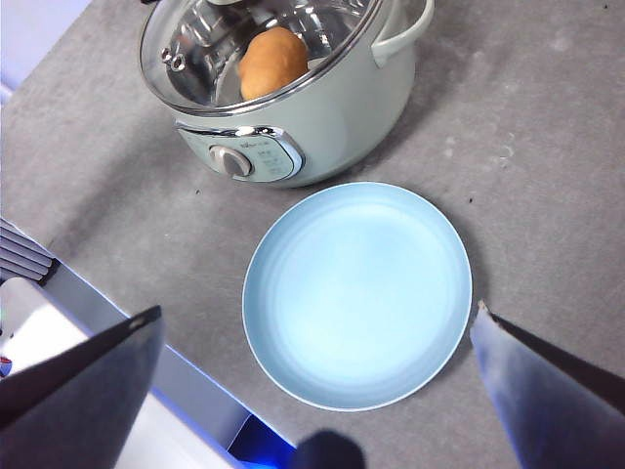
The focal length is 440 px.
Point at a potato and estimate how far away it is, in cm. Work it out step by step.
Pixel: (273, 61)
Edge pixels: (238, 75), (305, 46)
Apparent size = √((305 - 238)² + (75 - 46)²) = 73 px
True size ≈ 7.0 cm
Depth = focal length × true size / apparent size = 440 × 7.0 / 73 = 42.2 cm
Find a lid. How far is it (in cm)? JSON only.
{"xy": [195, 49], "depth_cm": 43.3}
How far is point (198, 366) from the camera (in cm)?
42.3
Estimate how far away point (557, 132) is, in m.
0.391
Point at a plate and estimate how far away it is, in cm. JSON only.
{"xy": [356, 293], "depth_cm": 39.1}
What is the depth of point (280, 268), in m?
0.426
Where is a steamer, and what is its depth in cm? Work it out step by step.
Pixel: (332, 127)
Edge pixels: (154, 93), (409, 93)
Apparent size = 409 - 154 = 255 px
True size ≈ 23.2 cm
Depth = focal length × true size / apparent size = 440 × 23.2 / 255 = 40.0 cm
